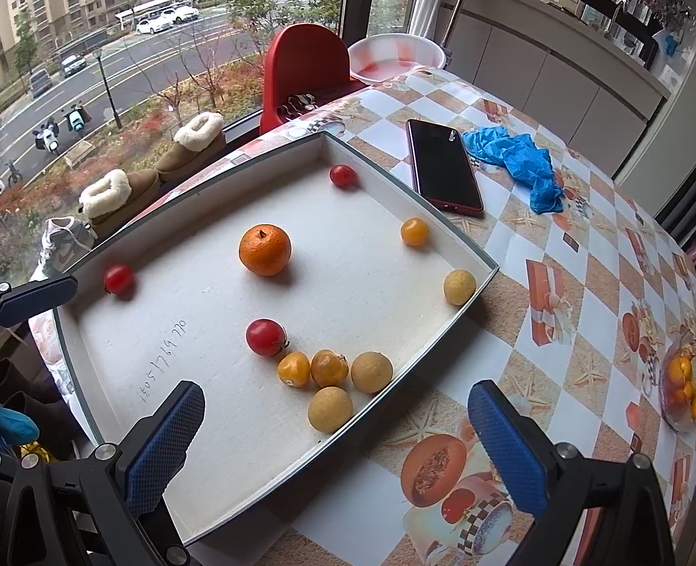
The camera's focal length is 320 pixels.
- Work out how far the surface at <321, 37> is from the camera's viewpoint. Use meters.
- 0.76 meters
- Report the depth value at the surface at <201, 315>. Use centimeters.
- 21 centimeters
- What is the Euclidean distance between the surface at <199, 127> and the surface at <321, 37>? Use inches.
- 18 inches
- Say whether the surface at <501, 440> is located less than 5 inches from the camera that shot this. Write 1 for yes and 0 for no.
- 1
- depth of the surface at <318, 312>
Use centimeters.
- 22 centimeters
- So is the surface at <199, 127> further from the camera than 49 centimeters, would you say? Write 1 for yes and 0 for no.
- 1
